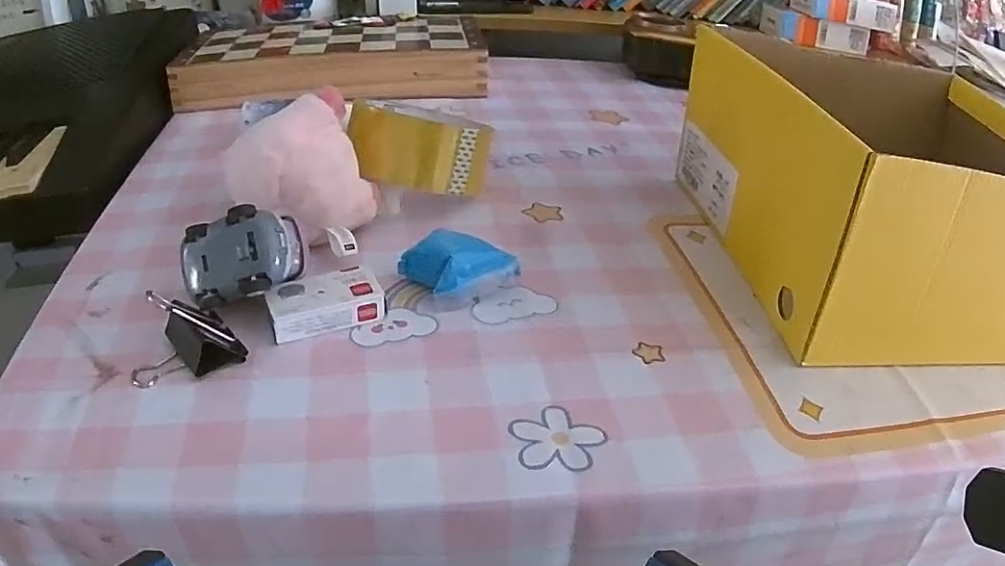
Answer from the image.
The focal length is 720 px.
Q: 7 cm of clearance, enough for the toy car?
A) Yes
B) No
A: A)
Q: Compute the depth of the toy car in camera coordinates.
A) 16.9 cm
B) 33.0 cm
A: B)
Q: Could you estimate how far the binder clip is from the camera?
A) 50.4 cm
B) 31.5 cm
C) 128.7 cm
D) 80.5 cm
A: B)
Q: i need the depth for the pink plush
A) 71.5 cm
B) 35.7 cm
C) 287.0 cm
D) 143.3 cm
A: B)
